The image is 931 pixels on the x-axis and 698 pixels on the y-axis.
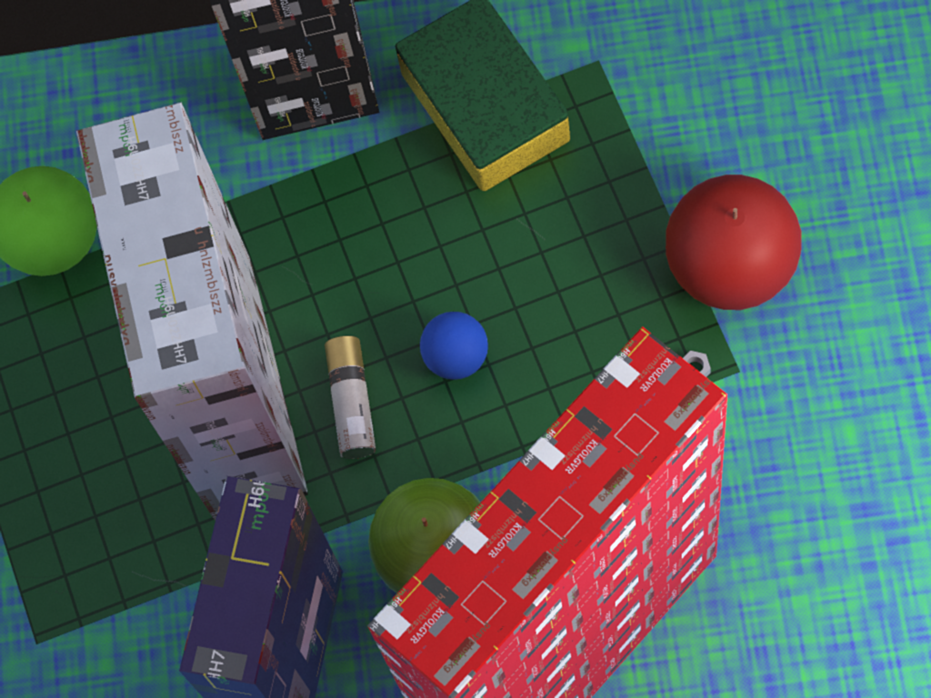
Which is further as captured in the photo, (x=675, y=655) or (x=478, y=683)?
(x=675, y=655)

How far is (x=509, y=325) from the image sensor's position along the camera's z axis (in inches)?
54.84

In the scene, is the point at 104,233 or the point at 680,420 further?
the point at 104,233

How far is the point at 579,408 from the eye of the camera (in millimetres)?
1074

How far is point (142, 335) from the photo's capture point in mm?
1172

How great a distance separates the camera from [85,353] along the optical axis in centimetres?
140.9

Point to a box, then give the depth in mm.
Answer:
(187, 304), 1176 mm

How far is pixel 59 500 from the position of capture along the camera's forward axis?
137.8 centimetres

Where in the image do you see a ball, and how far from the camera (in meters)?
[454, 345], 1.350 meters

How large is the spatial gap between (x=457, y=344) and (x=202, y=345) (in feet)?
0.731

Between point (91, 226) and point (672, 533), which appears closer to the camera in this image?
point (672, 533)

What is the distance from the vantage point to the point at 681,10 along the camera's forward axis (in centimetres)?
145.8

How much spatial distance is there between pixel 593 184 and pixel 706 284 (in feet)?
0.398

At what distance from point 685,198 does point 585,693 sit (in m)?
0.291

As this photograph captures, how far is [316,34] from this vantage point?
1.342 m

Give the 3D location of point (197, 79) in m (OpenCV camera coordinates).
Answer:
(-0.168, -0.170, 1.469)

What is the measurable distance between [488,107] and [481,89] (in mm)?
13

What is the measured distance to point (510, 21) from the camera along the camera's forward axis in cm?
146.5

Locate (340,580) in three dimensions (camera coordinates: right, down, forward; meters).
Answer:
(-0.072, 0.133, 1.345)
